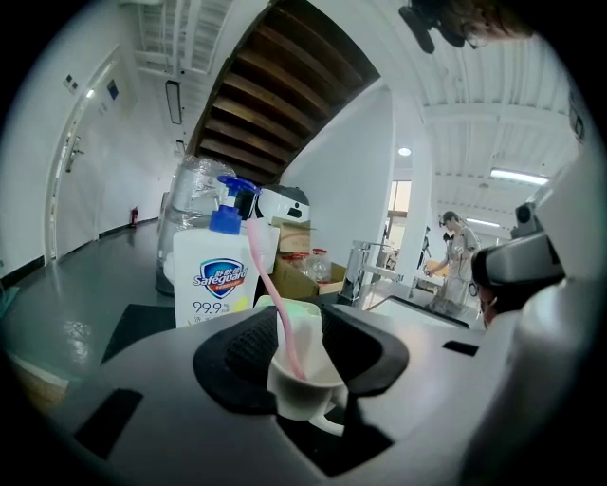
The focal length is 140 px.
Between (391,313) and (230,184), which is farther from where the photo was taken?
(391,313)

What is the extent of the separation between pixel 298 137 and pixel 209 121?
1118mm

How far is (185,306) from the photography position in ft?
0.34

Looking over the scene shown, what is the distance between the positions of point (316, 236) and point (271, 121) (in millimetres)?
1465

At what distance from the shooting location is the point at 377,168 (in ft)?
3.50

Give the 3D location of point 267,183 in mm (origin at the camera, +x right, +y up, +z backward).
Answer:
(-568, 923, -2215)

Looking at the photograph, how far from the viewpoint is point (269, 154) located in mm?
1733

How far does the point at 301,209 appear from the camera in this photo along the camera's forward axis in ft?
4.52

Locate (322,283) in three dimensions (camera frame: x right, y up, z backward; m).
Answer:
(0.171, -0.367, -1.173)

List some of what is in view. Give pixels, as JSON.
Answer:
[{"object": "pink toothbrush", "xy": [277, 302]}]

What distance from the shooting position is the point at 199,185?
0.88 metres

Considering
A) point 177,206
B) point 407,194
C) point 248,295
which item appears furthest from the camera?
point 407,194

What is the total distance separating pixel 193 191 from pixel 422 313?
4.705 ft

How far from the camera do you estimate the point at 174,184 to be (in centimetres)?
80.4

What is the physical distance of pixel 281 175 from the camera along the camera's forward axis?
6.921 feet

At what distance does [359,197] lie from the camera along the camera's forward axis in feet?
3.86

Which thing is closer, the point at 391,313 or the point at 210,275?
the point at 210,275

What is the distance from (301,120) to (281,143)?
45.2 cm
